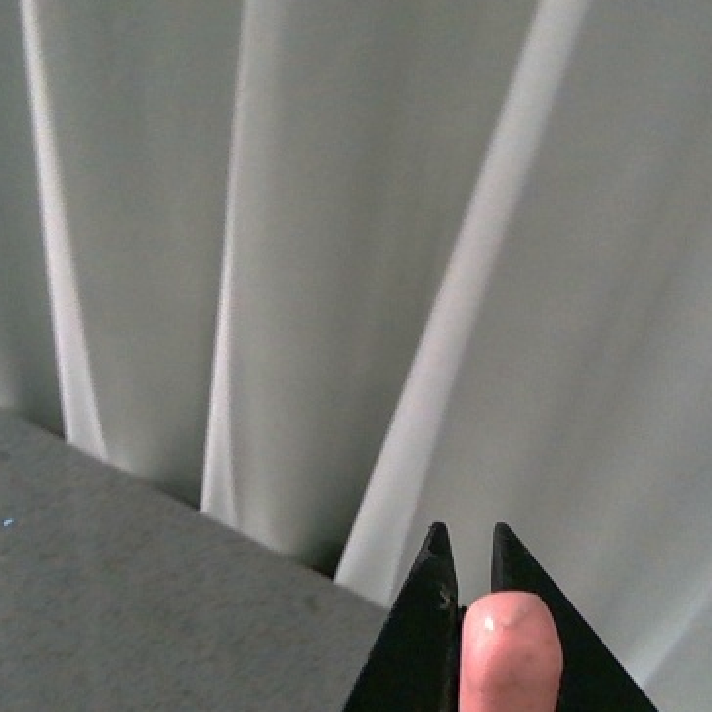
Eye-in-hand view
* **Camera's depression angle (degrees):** 35
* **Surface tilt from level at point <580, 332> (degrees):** 88
